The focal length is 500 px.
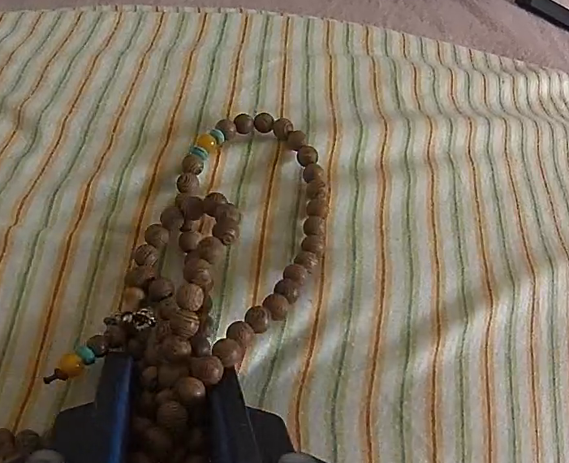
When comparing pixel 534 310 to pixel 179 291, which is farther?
pixel 534 310

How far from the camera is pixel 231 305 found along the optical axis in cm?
13.2

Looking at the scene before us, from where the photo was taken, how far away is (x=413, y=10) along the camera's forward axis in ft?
0.817

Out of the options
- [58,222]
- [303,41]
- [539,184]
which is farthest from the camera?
[303,41]

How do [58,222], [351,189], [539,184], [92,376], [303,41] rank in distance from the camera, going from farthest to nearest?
[303,41], [539,184], [351,189], [58,222], [92,376]

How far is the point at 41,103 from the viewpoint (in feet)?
0.528

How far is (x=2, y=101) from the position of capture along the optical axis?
0.159 metres

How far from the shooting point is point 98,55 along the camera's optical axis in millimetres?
180

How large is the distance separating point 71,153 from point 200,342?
0.081 m

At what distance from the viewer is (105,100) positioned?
16.6cm

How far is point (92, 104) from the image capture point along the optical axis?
0.164 m

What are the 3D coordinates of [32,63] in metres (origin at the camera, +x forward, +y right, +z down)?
(0.173, -0.097, -0.068)

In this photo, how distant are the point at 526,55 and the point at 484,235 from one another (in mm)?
148

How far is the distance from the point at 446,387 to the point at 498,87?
14.4 centimetres

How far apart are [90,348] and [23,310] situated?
0.078 ft

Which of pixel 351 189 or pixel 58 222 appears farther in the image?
pixel 351 189

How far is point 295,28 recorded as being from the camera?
0.684 feet

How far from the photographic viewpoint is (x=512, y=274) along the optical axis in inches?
6.12

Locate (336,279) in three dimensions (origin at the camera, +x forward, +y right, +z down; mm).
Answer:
(143, 15, 13)

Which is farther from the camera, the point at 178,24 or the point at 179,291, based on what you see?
the point at 178,24

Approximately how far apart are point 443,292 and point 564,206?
3.02 inches

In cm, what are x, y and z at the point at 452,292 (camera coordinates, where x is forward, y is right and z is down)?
(14.8, 5.3, 1.8)
